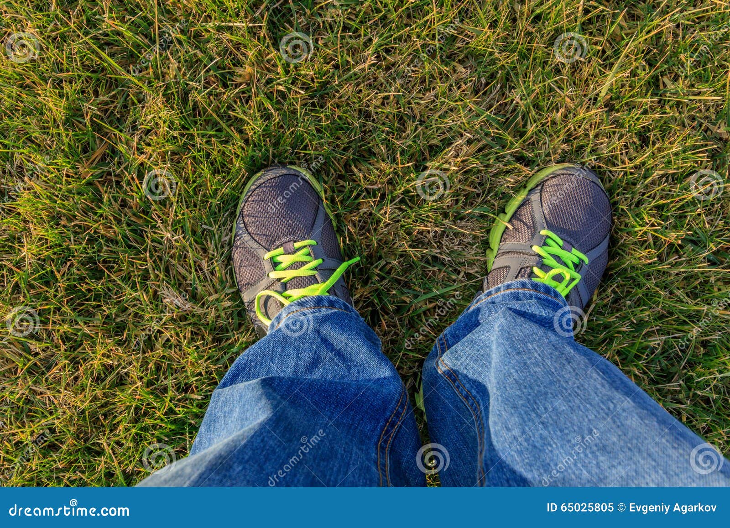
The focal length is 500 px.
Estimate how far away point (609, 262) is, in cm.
53.4
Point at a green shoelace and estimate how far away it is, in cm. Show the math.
Location: (297, 272)
Opposite edges: (256, 297), (357, 256)
Apparent size = sqrt((357 - 256)^2 + (297 - 256)^2) = 109 px
True size: about 11.2 cm
Depth = focal length * true size / apparent size = 500 * 11.2 / 109 = 51.4 cm
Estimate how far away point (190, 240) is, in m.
0.513
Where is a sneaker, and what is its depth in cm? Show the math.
Location: (285, 244)
Opposite edges: (266, 332), (283, 166)
Apparent size = sqrt((283 - 266)^2 + (332 - 166)^2) = 167 px
True size: about 17.3 cm
Depth = focal length * true size / apparent size = 500 * 17.3 / 167 = 51.8 cm
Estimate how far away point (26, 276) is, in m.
0.516
